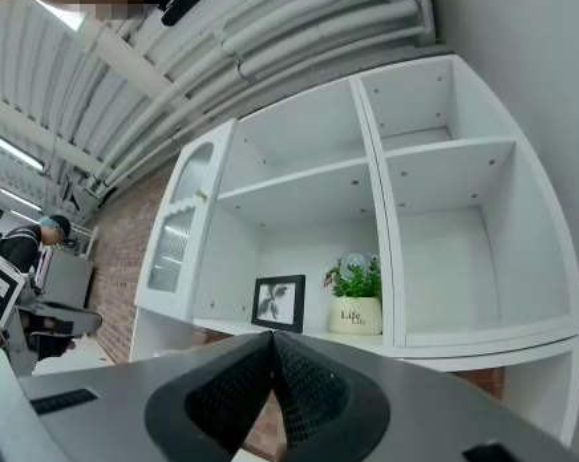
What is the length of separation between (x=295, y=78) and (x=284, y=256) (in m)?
1.106

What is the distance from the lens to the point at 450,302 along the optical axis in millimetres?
394

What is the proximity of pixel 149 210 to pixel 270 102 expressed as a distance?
4.233 ft

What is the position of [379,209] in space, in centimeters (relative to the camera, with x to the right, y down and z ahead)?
(14.7, -3.6, 31.7)

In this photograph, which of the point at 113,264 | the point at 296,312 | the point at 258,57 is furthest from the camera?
the point at 113,264

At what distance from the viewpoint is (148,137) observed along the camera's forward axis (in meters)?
1.439

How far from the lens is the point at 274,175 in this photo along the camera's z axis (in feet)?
2.606

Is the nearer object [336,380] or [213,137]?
[336,380]

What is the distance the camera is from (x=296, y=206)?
52.8cm

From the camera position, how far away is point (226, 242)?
545 millimetres

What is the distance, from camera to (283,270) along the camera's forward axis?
622mm

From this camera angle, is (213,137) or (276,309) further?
(213,137)

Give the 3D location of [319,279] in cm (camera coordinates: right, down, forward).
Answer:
(8.6, 13.7, 56.0)

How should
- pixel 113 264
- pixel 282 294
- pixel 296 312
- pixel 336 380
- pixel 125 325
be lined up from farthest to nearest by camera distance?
pixel 113 264 → pixel 125 325 → pixel 282 294 → pixel 296 312 → pixel 336 380

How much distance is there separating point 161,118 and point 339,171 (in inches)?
73.82

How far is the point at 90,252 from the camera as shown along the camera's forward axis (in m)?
2.076

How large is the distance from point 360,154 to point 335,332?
1.853 feet

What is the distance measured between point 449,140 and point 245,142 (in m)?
0.688

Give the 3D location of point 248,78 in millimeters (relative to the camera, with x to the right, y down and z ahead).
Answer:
(-234, -928, 1046)

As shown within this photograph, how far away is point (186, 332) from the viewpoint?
0.666m

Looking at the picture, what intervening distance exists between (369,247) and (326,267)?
133 mm

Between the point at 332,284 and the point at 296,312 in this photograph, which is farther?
the point at 332,284

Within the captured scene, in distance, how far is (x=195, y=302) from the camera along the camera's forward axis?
0.423m
